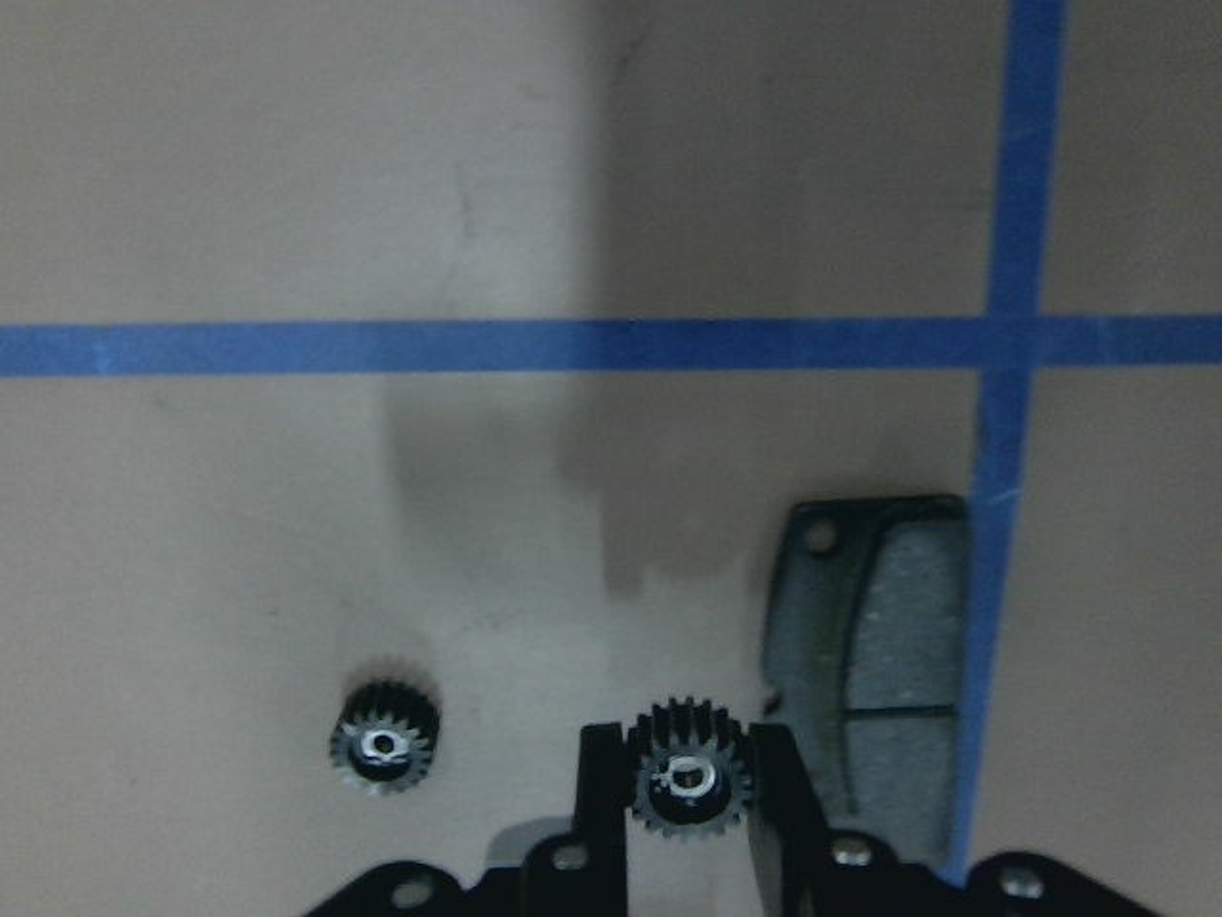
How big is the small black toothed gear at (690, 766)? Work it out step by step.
True size ≈ 1.8 cm
Edge pixels: (636, 770), (746, 763)
Apparent size = sqrt((746 - 636)^2 + (770 - 763)^2) = 110 px
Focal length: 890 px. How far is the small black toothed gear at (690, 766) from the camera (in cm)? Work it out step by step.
Distance = focal length * true size / apparent size = 890 * 1.8 / 110 = 14.6 cm
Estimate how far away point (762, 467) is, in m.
0.18
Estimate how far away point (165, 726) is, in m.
0.20
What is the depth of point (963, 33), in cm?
15.4
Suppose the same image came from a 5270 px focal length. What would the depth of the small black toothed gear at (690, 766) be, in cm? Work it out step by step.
Distance = focal length * true size / apparent size = 5270 * 1.8 / 110 = 86.2 cm
